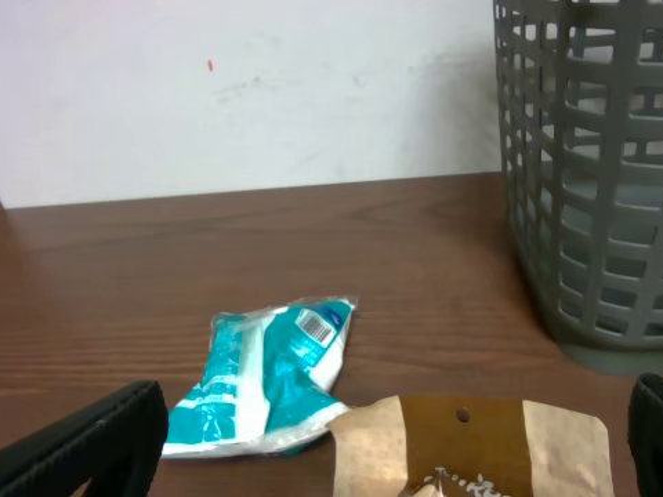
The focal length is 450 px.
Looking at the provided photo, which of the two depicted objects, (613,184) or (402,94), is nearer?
(613,184)

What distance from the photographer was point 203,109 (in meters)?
0.60

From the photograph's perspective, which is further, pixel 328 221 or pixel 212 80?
pixel 212 80

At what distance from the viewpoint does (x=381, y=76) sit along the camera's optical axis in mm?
553

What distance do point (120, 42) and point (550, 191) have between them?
21.27 inches

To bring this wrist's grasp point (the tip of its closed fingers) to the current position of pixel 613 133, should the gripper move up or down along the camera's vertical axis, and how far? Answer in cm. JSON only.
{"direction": "up", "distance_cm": 8.6}

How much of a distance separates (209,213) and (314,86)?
0.21 metres

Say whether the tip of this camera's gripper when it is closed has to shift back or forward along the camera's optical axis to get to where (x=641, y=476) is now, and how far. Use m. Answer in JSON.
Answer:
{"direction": "back", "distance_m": 0.019}

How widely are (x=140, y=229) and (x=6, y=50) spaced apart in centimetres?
27.1

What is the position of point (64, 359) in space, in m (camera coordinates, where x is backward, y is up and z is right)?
(-0.385, -0.090, -0.215)

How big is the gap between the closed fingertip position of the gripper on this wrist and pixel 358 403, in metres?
0.22

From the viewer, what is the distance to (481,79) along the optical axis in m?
0.54

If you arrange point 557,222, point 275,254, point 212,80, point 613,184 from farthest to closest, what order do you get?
point 212,80 > point 275,254 > point 557,222 > point 613,184

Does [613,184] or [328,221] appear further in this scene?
[328,221]

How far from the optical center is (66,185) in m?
0.67

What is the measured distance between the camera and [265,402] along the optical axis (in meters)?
0.27

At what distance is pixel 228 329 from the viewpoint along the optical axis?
320mm

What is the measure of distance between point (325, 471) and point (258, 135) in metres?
0.46

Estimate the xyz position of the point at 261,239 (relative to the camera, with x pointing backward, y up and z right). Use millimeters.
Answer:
(-519, 10, -77)

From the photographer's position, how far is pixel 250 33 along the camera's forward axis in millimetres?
546

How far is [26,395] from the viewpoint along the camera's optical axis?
1.164ft

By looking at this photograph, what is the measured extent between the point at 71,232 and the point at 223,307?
0.998 feet

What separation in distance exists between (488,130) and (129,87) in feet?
1.52

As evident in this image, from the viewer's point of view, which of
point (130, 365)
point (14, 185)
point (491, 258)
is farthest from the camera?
point (14, 185)

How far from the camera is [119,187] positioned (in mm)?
667

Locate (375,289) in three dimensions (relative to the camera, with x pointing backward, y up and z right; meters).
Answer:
(-0.408, -0.037, 0.041)

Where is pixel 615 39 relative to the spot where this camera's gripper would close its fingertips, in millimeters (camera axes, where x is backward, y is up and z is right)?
(-76, 119, 107)
